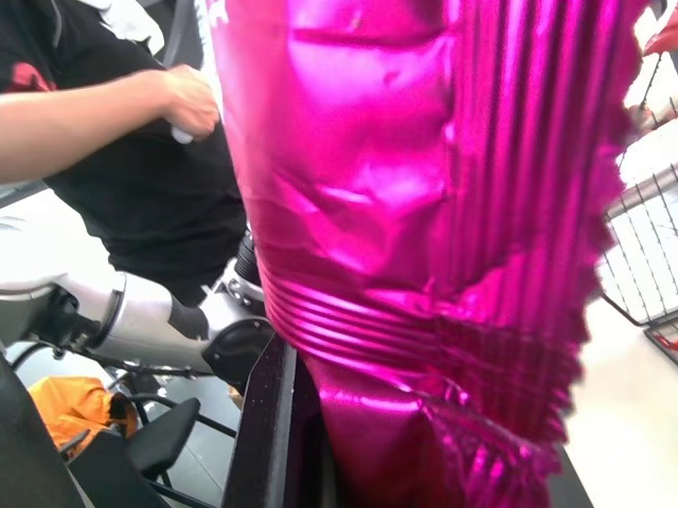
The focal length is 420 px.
the surface at column 116, row 284 camera range = 304 mm.
the surface at column 162, row 292/the surface at column 29, row 277 closer to camera = The surface at column 29, row 277.
the surface at column 653, row 372 distance from lens = 327 mm.
distance camera to the surface at column 207, row 344 = 331 mm.
further back: the surface at column 266, row 240 or the surface at column 37, row 82 = The surface at column 37, row 82.
line length the surface at column 162, row 292 to the surface at column 207, row 344 = 55 mm.
dist the surface at column 653, row 372 to the surface at column 29, row 277 = 455 mm.
